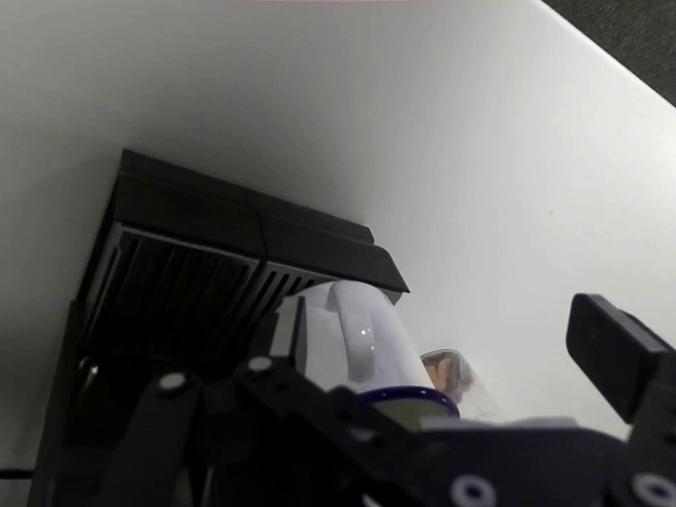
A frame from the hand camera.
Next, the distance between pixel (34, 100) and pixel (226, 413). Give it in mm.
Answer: 215 millimetres
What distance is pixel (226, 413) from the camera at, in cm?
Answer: 10.9 centimetres
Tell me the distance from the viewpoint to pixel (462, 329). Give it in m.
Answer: 0.456 metres
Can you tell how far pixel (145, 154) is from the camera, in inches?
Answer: 10.7 inches
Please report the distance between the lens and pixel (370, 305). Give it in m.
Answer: 0.229 metres
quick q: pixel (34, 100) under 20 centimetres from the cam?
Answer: no
